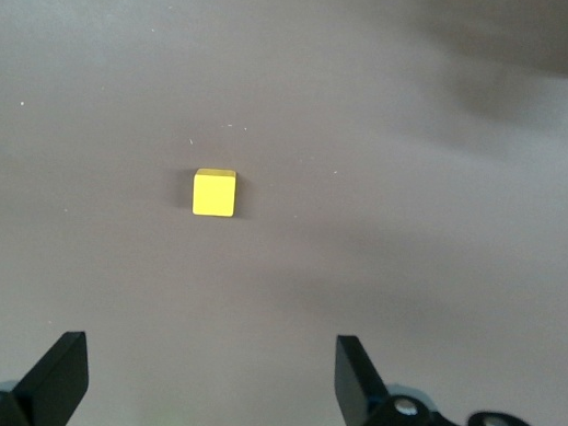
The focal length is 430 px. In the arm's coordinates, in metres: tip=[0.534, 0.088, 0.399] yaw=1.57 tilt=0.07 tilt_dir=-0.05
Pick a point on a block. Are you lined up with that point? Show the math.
Block: pixel (215, 184)
Going straight down, the gripper lands at: (232, 185)
Offset right in the picture: about -0.021 m
Offset up in the picture: about 0.001 m
Picture right, in the arm's axes = (cos(yaw), sin(yaw)) = (cos(1.57), sin(1.57)) = (0.001, 1.000)
Picture up, in the arm's axes = (-sin(yaw), cos(yaw)) = (-1.000, 0.001)
Move = offset right * picture right + offset up * picture up = -0.021 * (0.001, 1.000) + 0.001 * (-1.000, 0.001) = (-0.001, -0.021) m
Goal = tip + move = (0.534, 0.088) + (-0.001, -0.021) = (0.533, 0.067) m
Length of the move = sqrt((-0.001)^2 + (-0.021)^2) = 0.021 m
Lined up (within 0.02 m)? 0.021 >= 0.02, so no
